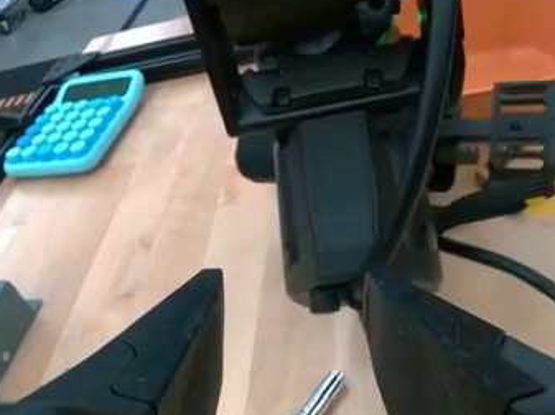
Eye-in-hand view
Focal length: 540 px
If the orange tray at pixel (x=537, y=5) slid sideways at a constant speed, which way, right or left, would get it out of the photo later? left
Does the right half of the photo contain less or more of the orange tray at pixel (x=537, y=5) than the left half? more
